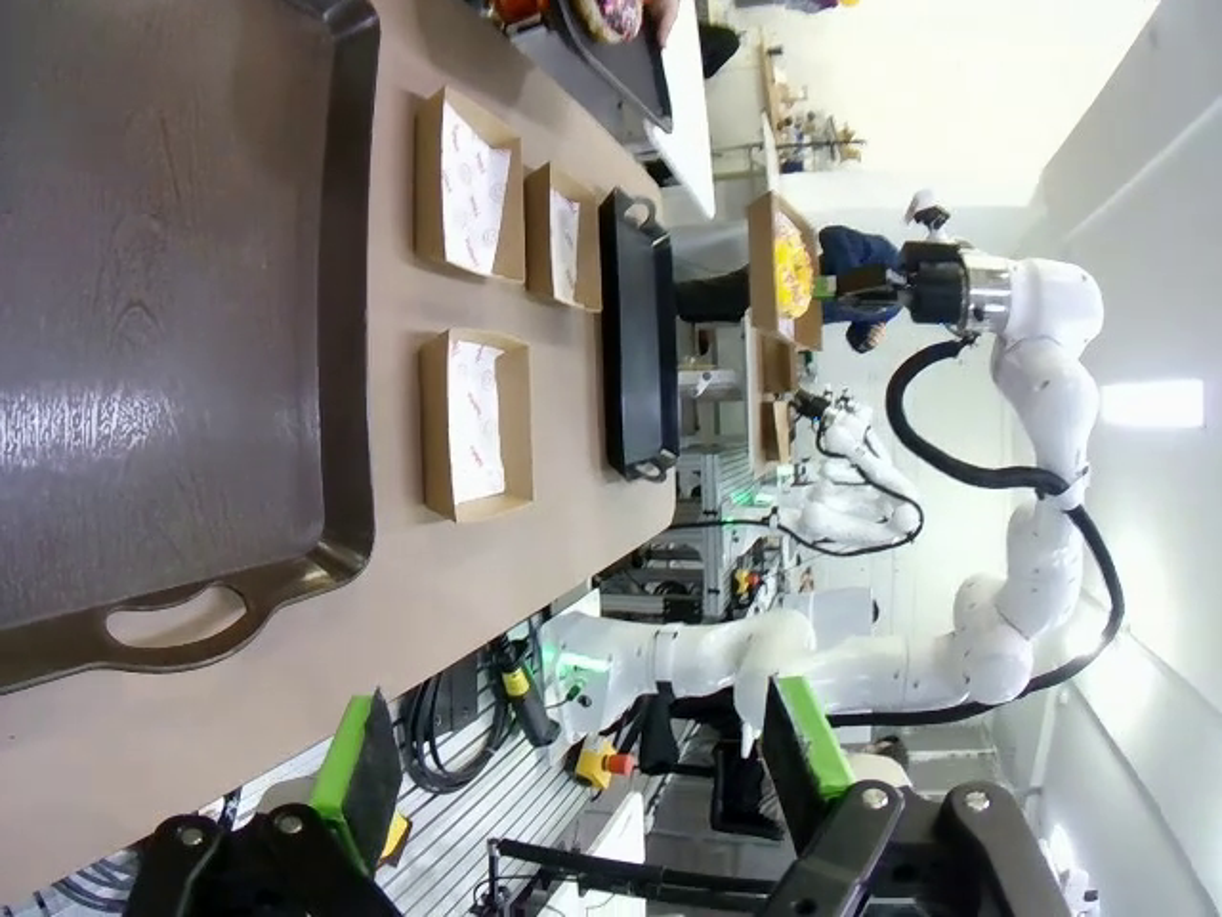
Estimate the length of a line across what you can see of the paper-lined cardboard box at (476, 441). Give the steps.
True size ≈ 15.5 cm
Edges: (472, 330), (480, 519)
Size in pixels = √((480 − 472)² + (519 − 330)²) = 189 px
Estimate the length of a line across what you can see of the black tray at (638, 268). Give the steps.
True size ≈ 40.1 cm
Edges: (634, 199), (643, 477)
Size in pixels = √((643 − 634)² + (477 − 199)²) = 278 px
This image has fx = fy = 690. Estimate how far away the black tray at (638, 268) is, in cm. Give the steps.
Depth = focal length × true size ÷ size in pixels = 690 × 40.1 ÷ 278 = 99.5 cm
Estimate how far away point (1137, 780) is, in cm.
203.1
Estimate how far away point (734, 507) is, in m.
2.628
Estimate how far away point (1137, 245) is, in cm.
210.2
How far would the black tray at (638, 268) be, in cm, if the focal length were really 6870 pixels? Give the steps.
Depth = focal length × true size ÷ size in pixels = 6870 × 40.1 ÷ 278 = 991.0 cm
